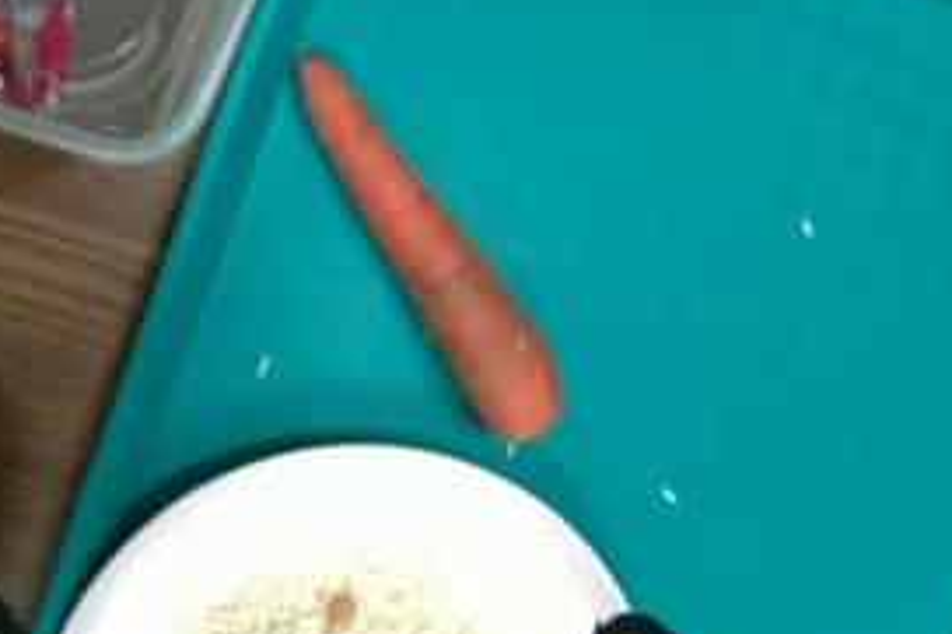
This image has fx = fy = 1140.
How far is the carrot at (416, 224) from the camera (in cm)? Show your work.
Actual span ≈ 13.0 cm
Opposite edges: (311, 56), (545, 430)
Span in pixels = √((545 - 311)² + (430 - 56)²) = 441 px
Depth = focal length · actual span / span in pixels = 1140 · 13.0 / 441 = 33.6 cm
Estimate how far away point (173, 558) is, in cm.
33.4
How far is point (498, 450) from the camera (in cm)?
35.4
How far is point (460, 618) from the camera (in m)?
0.347
